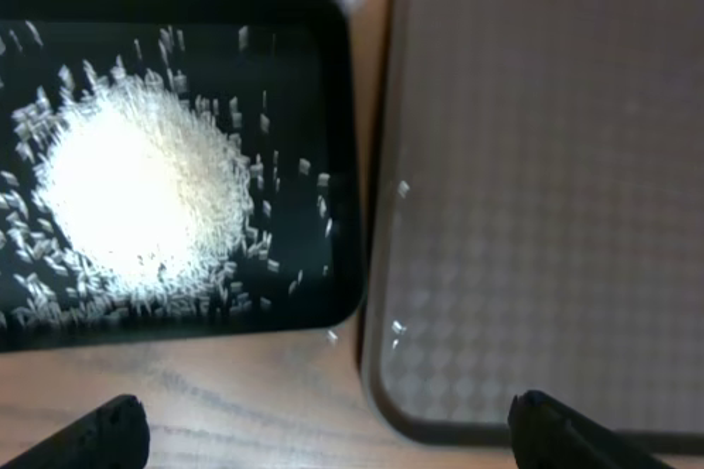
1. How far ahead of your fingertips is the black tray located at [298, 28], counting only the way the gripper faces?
The forward offset of the black tray located at [298, 28] from the gripper's fingertips along the approach axis is 23.6 cm.
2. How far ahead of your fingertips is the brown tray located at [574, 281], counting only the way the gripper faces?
The forward offset of the brown tray located at [574, 281] from the gripper's fingertips along the approach axis is 19.1 cm.
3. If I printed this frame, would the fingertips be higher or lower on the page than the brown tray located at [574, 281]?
In the frame, the fingertips appear lower than the brown tray located at [574, 281].
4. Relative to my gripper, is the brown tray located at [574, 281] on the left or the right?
For alignment with the brown tray located at [574, 281], the direction of travel is right.
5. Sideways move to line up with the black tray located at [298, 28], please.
The lateral move that lines the hand up with the black tray located at [298, 28] is 1.6 cm left.
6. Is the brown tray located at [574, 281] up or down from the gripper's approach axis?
To aim directly at the brown tray located at [574, 281], the end effector must shift, in its own frame, down.
